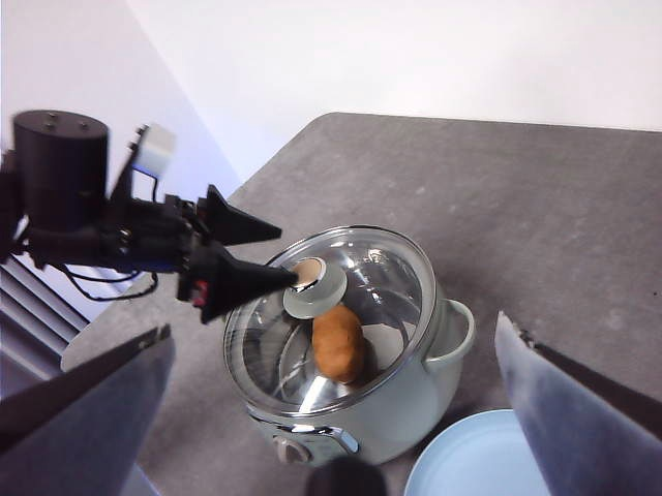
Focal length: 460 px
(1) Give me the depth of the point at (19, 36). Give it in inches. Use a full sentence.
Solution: The z-distance from the camera to the point at (19, 36) is 47.2 inches.
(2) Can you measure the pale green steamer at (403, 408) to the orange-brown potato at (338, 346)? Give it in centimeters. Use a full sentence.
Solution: The orange-brown potato at (338, 346) lies at a distance from the pale green steamer at (403, 408) of about 9.5 centimeters.
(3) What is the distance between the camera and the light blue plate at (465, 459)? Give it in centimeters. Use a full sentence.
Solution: The estimated depth of the light blue plate at (465, 459) from the camera is 45.9 centimeters.
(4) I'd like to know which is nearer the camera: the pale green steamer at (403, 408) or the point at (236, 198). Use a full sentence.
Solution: Measured from the camera, the closer of the pale green steamer at (403, 408) and the point at (236, 198) is the pale green steamer at (403, 408).
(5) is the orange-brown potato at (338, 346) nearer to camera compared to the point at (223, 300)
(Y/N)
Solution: N
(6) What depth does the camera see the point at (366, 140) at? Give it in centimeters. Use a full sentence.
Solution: In camera coordinates, the point at (366, 140) has a depth of 98.3 centimeters.
